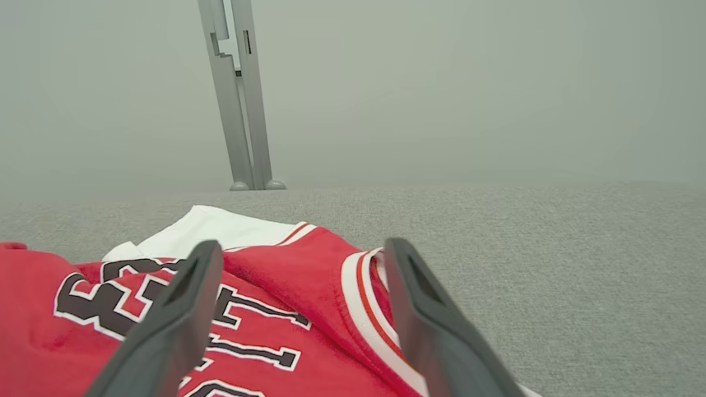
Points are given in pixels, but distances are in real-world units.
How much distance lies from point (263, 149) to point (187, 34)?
227mm

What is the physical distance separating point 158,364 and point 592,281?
1.015 feet

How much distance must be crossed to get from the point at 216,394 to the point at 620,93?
0.75 metres

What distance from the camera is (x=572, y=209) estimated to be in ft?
1.31

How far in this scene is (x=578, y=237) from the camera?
0.35m

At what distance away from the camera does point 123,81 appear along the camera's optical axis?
0.67 metres

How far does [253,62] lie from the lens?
0.66 m

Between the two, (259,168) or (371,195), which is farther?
(259,168)

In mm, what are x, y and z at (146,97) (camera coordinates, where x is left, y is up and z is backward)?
(362, 181, -680)

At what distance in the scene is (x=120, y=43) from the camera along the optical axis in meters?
0.64

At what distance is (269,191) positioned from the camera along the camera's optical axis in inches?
17.51

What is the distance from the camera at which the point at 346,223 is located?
0.37 m

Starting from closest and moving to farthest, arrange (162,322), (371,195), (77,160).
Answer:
1. (162,322)
2. (371,195)
3. (77,160)

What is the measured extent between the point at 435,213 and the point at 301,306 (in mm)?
191

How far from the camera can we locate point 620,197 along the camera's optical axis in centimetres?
42.3

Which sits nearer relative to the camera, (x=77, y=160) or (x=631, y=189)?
(x=631, y=189)

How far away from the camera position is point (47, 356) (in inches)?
7.19

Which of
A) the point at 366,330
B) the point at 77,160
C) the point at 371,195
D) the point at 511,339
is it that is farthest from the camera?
the point at 77,160

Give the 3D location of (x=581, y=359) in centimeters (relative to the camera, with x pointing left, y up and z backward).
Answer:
(-12.7, -9.1, -24.3)

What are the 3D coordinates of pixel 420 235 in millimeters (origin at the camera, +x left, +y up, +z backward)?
(-55, -32, -352)

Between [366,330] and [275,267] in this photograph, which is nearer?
[366,330]

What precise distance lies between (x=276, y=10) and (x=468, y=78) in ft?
1.05

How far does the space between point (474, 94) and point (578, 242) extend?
0.41 meters
